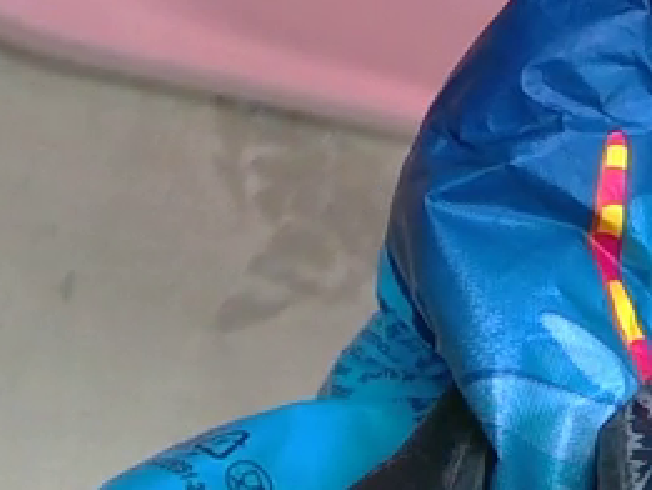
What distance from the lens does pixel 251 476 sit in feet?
0.407

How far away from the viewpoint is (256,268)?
444 millimetres

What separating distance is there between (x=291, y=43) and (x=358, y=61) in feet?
0.101

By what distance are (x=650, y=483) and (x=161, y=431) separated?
0.327 m

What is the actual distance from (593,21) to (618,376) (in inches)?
1.63

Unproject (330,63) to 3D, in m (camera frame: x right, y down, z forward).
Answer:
(0.004, -0.075, 0.459)

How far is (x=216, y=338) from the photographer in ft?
1.398

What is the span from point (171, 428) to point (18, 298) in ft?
0.220

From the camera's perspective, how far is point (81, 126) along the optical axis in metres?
0.428

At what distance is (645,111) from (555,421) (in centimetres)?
3.8

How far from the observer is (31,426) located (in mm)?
387

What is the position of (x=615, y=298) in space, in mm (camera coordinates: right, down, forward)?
(32, 6, 116)

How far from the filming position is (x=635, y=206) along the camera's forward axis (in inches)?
4.69

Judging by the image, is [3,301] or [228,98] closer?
[3,301]

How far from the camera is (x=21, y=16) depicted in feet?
1.312

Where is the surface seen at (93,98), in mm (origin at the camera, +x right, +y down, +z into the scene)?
(-82, -55, 433)

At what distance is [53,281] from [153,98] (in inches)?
3.29

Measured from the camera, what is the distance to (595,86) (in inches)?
4.75

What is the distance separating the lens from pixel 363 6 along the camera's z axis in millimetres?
478
